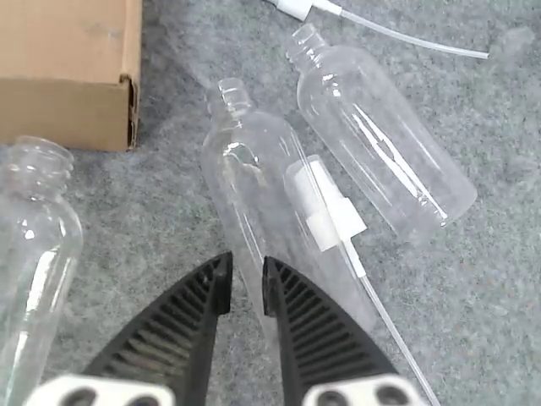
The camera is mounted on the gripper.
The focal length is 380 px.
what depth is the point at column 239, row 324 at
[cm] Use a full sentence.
From where the picture was taken, the point at column 239, row 324 is about 15.6 cm away.
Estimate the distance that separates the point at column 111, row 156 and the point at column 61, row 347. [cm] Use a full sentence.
Measured point to point, the point at column 111, row 156 and the point at column 61, row 347 are 7.5 cm apart.
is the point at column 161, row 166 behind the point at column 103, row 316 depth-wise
yes
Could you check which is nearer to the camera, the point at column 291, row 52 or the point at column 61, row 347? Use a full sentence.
From the camera's viewpoint, the closer of the point at column 291, row 52 and the point at column 61, row 347 is the point at column 61, row 347.
